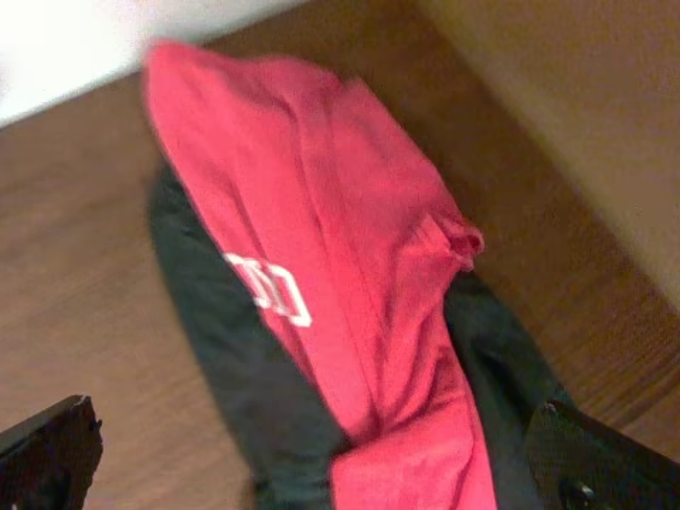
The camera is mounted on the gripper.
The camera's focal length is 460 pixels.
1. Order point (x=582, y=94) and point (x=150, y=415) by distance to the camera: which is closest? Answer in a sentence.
Point (x=150, y=415) is closest.
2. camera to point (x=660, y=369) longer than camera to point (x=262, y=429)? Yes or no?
yes
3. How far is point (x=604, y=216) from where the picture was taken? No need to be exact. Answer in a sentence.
I'd estimate 361 mm.
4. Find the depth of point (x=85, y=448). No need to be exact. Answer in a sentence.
That's 87 mm.
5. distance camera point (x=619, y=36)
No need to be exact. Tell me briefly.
Maybe 295 mm.
